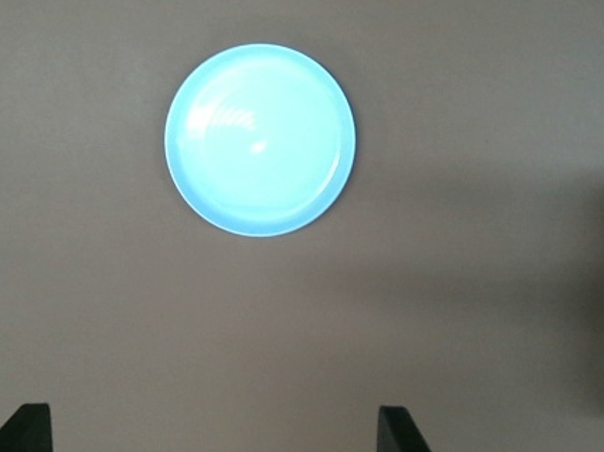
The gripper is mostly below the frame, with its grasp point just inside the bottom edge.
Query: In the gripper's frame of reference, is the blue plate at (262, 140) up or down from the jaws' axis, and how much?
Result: up: 11.5 centimetres
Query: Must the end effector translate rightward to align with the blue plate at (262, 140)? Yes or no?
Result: yes
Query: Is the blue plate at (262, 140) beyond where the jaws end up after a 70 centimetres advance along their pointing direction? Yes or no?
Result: no
